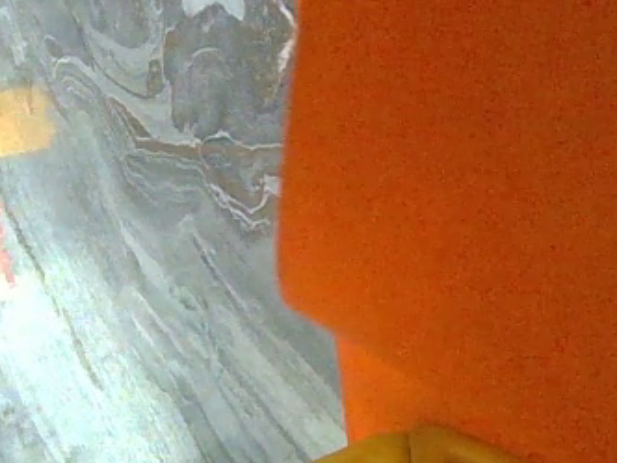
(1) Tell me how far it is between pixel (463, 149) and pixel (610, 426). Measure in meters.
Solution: 0.031 m.
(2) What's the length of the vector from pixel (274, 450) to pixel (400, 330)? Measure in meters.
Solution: 0.059 m.
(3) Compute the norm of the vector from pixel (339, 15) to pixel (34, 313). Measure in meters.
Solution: 0.251 m.
